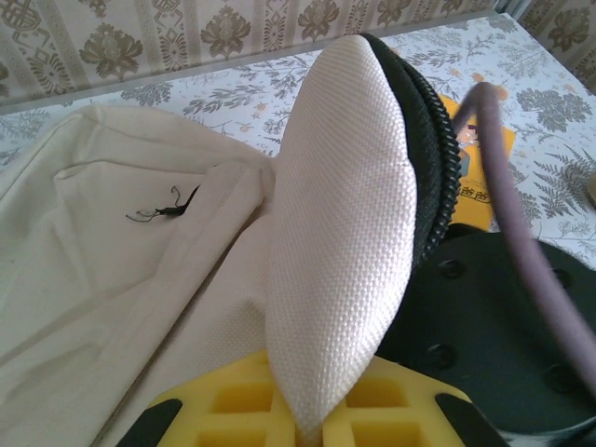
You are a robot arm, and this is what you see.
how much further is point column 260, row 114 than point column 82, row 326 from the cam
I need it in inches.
6 inches.

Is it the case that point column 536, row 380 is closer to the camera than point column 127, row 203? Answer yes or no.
Yes.

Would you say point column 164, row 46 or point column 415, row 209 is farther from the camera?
Point column 164, row 46.

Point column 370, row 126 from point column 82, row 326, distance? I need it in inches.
12 inches.

